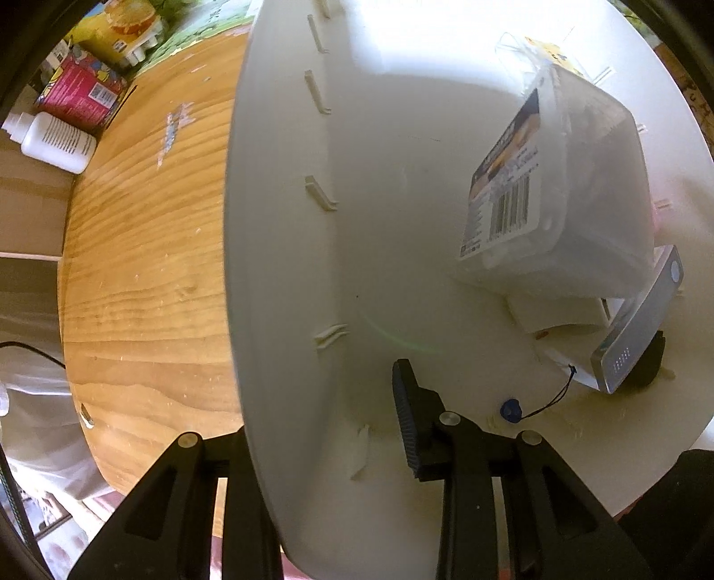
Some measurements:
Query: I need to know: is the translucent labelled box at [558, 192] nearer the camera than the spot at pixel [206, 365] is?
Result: yes
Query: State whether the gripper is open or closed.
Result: The gripper is open.
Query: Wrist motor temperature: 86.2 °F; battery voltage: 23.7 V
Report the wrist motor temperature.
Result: The wrist motor temperature is 86.2 °F.
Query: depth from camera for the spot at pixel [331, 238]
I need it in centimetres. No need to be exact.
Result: 13
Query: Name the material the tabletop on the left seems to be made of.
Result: Light-coloured wood
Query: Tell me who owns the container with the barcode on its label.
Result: I can't tell from the photo who owns that container.
